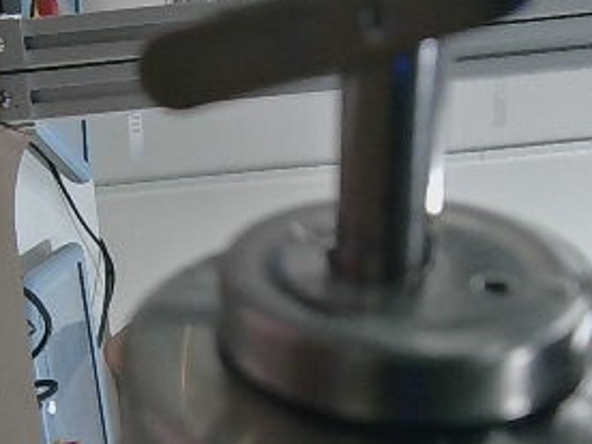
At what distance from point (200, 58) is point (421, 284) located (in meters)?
0.058

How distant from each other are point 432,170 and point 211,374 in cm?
5.5

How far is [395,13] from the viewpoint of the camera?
0.545 ft

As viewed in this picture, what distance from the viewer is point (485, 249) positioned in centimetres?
19.9

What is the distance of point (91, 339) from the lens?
1.102 m

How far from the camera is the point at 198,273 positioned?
0.209 m

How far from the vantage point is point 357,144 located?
177 millimetres

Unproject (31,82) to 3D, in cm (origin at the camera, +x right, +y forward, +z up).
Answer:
(-15.9, 59.5, 8.4)

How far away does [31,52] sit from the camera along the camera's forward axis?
594mm

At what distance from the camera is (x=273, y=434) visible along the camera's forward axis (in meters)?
0.166

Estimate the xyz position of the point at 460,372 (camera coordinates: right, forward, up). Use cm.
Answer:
(2.7, 16.2, -2.5)

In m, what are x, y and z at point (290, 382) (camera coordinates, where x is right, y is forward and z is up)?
(-0.001, 0.169, -0.028)

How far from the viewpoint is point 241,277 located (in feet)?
0.602

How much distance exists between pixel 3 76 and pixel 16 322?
0.152 metres

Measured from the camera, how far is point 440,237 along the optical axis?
0.201m
